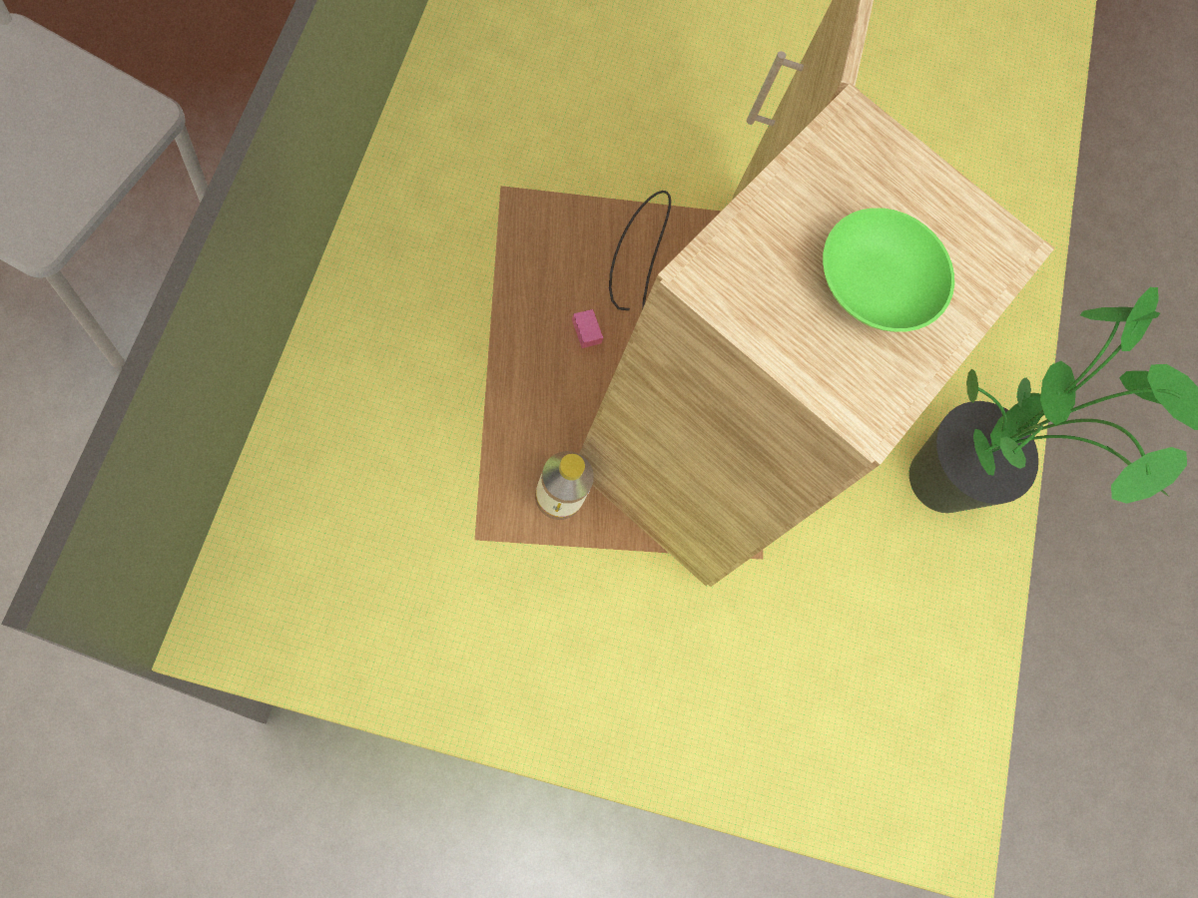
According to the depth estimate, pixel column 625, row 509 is 1.4 meters from the camera.
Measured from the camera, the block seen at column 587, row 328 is 1.4 meters away.
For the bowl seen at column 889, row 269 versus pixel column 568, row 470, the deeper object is pixel column 568, row 470.
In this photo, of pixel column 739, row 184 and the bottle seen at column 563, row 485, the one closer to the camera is the bottle seen at column 563, row 485.
